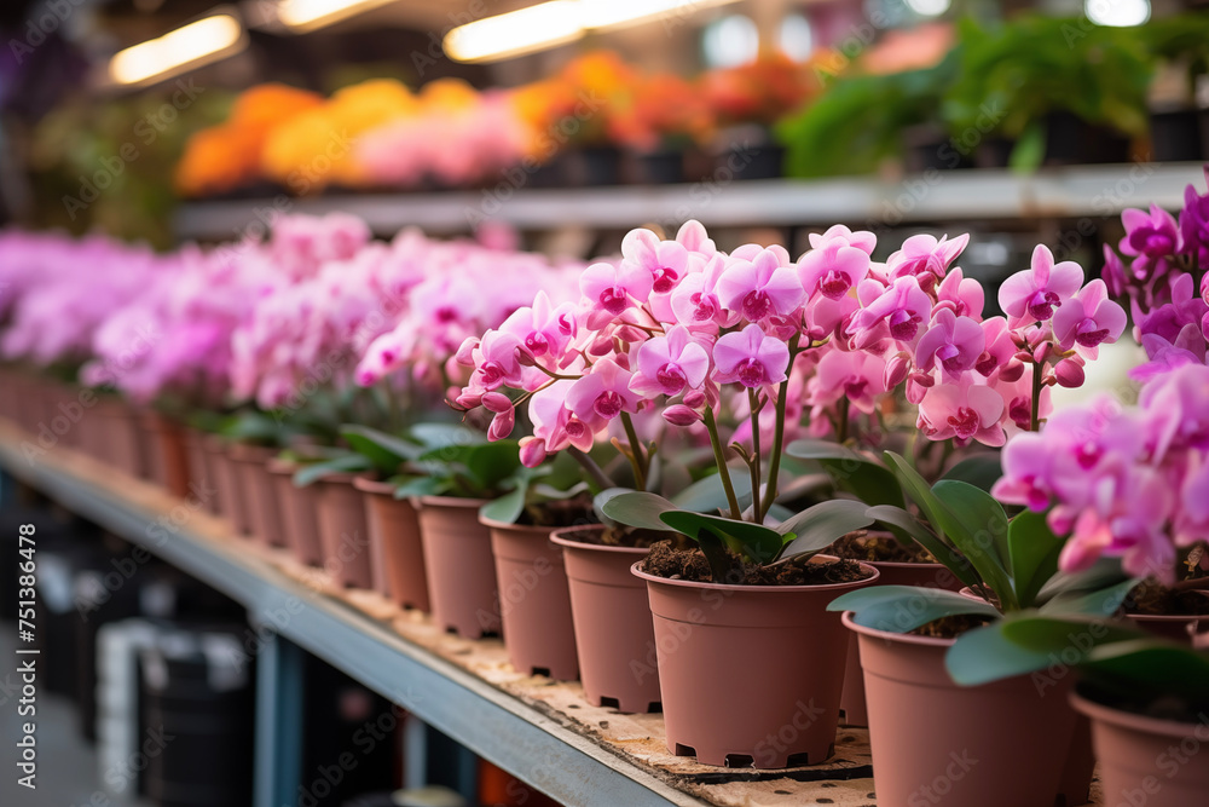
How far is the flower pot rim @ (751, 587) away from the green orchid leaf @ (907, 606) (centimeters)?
approx. 9.2 cm
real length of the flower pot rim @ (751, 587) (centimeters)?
approx. 12.0 cm
